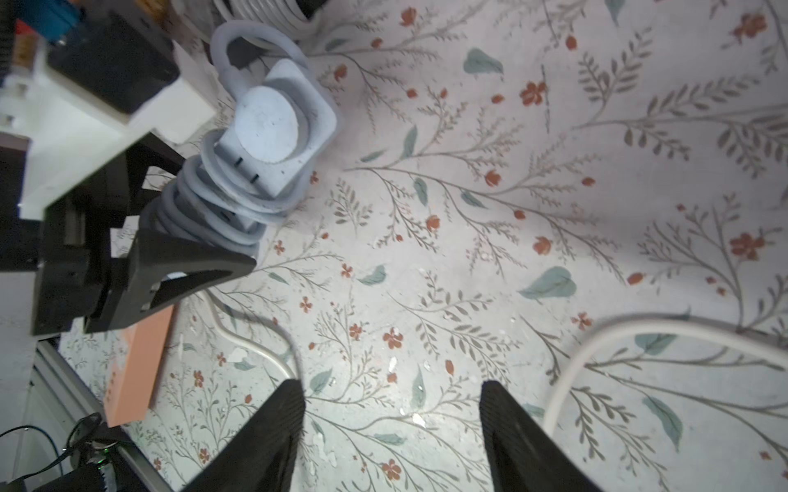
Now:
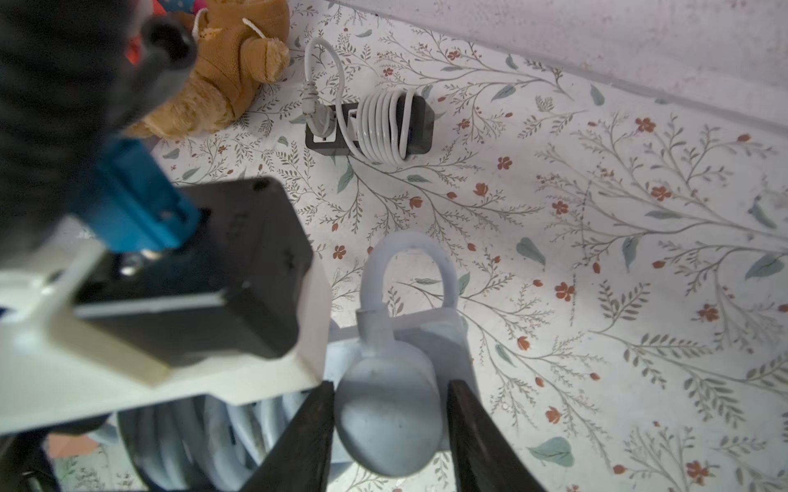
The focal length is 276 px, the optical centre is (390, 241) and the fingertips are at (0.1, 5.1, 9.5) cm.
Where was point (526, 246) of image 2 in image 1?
[475, 59]
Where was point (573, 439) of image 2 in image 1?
[571, 264]
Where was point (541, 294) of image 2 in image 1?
[504, 111]
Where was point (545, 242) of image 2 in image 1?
[498, 42]
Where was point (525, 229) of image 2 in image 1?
[470, 39]
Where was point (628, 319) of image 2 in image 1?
[625, 90]
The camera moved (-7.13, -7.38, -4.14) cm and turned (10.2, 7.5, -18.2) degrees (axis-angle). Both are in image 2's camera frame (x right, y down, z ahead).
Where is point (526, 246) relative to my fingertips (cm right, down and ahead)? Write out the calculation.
Match in image 1: (475, 59)
Lens distortion: small, but non-square pixels can throw off triangulation
Estimated depth ≈ 28.2 cm
Right of the camera = (x - centre x) * depth / focal length = (526 - 390) * 28.2 / 276 = 13.9 cm
Down from the camera = (y - centre y) * depth / focal length = (246 - 241) * 28.2 / 276 = 0.5 cm
From the fingertips = (right, down, depth) - fingertips = (13.9, 0.5, 28.2) - (0.1, 5.1, 9.5) = (13.8, -4.6, 18.7) cm
Is that point where the fingertips would close? no
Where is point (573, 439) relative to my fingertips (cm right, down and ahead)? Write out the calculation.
Match in image 1: (571, 264)
Lens distortion: small, but non-square pixels can throw off triangulation
Estimated depth ≈ 22.6 cm
Right of the camera ≈ 15.0 cm
Down from the camera ≈ 15.3 cm
From the fingertips = (right, down, depth) - fingertips = (15.0, 15.3, 22.6) - (0.1, 5.1, 9.5) = (14.9, 10.2, 13.1) cm
Is that point where the fingertips would close? no
